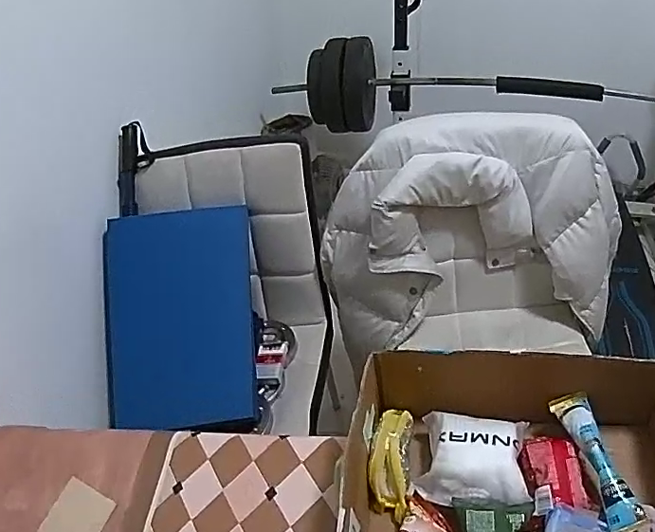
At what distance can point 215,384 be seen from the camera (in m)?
1.064

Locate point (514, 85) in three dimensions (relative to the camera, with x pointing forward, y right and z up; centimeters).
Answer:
(170.8, 54.6, 58.7)

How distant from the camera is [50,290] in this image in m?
0.952

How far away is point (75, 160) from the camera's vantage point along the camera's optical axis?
1016 millimetres

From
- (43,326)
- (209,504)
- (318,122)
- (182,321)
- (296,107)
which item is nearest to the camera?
(209,504)

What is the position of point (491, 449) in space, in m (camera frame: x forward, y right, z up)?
(0.534, 0.160, -0.178)

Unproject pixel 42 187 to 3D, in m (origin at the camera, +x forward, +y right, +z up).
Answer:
(0.924, -0.493, 0.161)

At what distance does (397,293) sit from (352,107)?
81.0cm

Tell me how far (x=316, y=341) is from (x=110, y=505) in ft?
2.163

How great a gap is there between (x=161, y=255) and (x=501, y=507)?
83.3 cm

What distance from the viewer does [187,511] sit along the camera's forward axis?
23.89 inches

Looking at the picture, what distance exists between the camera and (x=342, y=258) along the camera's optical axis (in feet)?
3.786

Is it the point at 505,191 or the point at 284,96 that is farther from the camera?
the point at 284,96

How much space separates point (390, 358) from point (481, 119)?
65.5 centimetres

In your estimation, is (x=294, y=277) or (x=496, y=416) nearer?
(x=496, y=416)

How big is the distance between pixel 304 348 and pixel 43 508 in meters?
0.672

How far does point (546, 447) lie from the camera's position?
55.6 centimetres

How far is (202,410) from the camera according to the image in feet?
3.455

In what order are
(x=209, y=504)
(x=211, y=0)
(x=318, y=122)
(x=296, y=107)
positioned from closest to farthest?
(x=209, y=504) → (x=211, y=0) → (x=318, y=122) → (x=296, y=107)

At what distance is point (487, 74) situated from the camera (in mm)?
2005

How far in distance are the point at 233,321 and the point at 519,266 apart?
58.1cm

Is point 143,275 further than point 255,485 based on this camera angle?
Yes

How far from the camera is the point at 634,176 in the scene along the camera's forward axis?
2008mm
